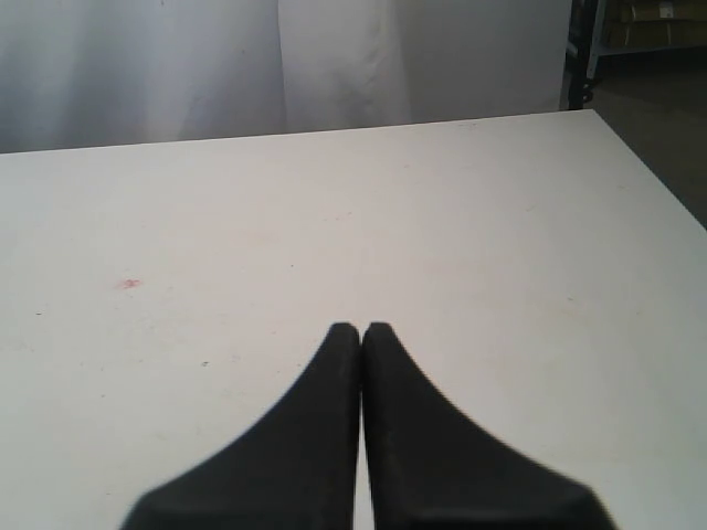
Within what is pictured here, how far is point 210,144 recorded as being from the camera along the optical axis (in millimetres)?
674

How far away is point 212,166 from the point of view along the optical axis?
62.0cm

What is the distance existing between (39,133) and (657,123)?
2253mm

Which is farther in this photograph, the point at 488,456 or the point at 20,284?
the point at 20,284

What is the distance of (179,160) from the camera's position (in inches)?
25.25

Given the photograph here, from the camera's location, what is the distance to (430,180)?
553mm

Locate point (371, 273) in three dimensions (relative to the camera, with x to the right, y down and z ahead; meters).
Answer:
(0.016, 0.025, 0.435)

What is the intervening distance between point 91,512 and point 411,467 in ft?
0.949

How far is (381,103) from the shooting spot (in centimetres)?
77.8

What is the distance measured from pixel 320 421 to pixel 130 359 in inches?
13.34

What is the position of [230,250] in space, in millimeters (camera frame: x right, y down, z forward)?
(-107, 7, 477)

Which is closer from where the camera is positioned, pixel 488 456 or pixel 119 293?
pixel 488 456

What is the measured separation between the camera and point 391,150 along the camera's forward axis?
619 millimetres

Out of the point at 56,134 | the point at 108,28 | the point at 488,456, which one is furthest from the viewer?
the point at 56,134

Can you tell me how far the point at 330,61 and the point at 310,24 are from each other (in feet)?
0.172

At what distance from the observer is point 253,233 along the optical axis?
1.632ft

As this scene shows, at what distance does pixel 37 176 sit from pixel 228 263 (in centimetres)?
32.2

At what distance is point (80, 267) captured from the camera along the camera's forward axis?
1.545 feet

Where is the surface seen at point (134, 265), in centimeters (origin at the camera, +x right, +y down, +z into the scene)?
(-18.6, 2.0, 46.8)

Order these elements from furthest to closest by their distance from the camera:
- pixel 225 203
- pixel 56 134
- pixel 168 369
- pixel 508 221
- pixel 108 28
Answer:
pixel 56 134, pixel 108 28, pixel 225 203, pixel 508 221, pixel 168 369

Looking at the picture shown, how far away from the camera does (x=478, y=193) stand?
20.57 inches

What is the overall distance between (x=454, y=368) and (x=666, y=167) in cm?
194.6

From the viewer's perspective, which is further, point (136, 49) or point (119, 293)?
point (136, 49)
